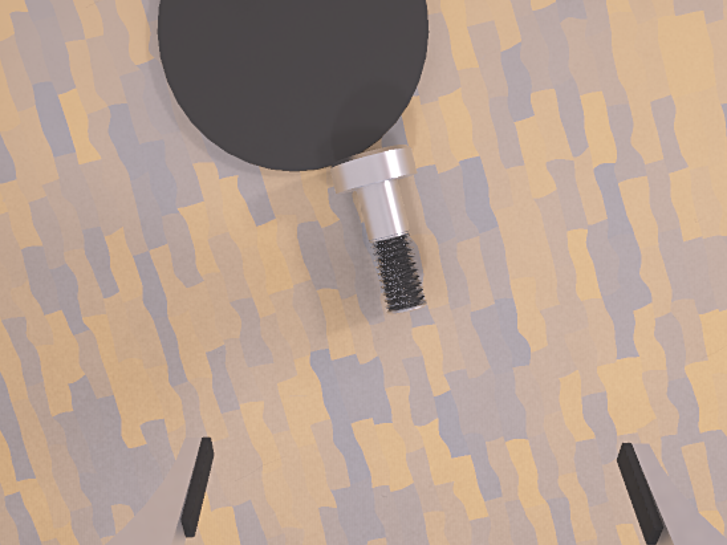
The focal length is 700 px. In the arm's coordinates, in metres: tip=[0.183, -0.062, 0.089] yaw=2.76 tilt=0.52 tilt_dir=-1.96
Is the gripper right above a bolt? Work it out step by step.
Bolt: at (385, 219)
Where the gripper would land: (394, 348)
Offset right in the picture: about -0.005 m
Offset up in the picture: about 0.051 m
Picture right, in the arm's axes = (cos(yaw), sin(yaw)) = (cos(2.76), sin(2.76)) = (-0.928, 0.372)
Picture up, in the arm's axes = (-sin(yaw), cos(yaw)) = (-0.372, -0.928)
Move = offset right * picture right + offset up * picture up = -0.005 * (-0.928, 0.372) + 0.051 * (-0.372, -0.928) = (-0.014, -0.049) m
Target = tip + move = (0.183, -0.062) + (-0.014, -0.049) = (0.169, -0.111) m
Length of the move = sqrt((-0.014)^2 + (-0.049)^2) = 0.051 m
Lined up (within 0.02 m)? 0.051 >= 0.02, so no
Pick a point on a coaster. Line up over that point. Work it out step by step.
Coaster: at (293, 73)
Where the gripper would land: (394, 348)
Offset right in the picture: about -0.039 m
Offset up in the picture: about 0.105 m
Picture right, in the arm's axes = (cos(yaw), sin(yaw)) = (cos(2.76), sin(2.76)) = (-0.928, 0.372)
Picture up, in the arm's axes = (-sin(yaw), cos(yaw)) = (-0.372, -0.928)
Move = offset right * picture right + offset up * picture up = -0.039 * (-0.928, 0.372) + 0.105 * (-0.372, -0.928) = (-0.003, -0.112) m
Target = tip + move = (0.183, -0.062) + (-0.003, -0.112) = (0.180, -0.174) m
Length of the move = sqrt((-0.003)^2 + (-0.112)^2) = 0.112 m
Lined up before the move (within 0.02 m)? 0.112 >= 0.02, so no
